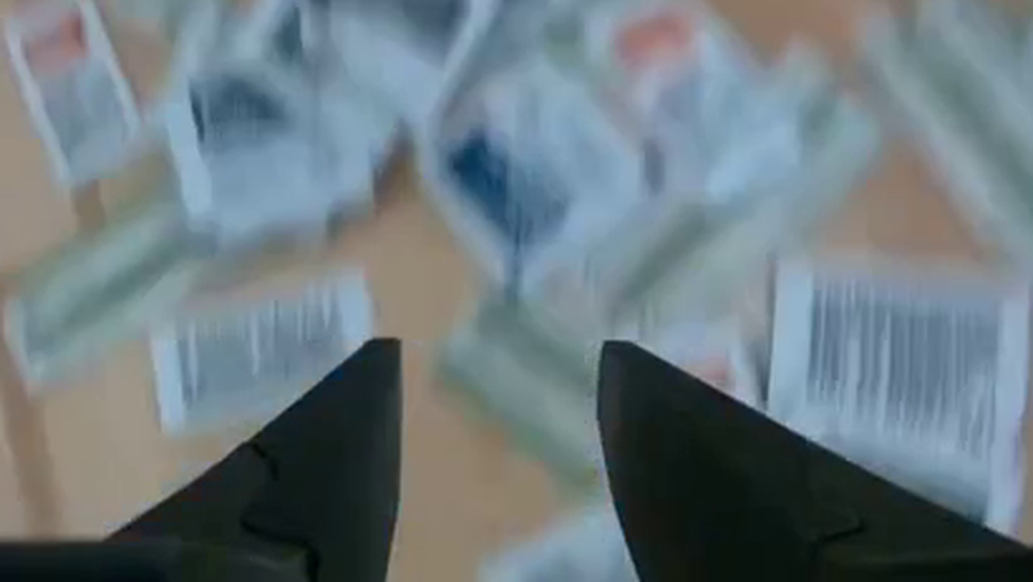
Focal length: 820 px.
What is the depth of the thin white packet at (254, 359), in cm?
22.7
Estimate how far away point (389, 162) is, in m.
0.22
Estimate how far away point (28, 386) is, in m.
0.23
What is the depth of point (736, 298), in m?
0.20
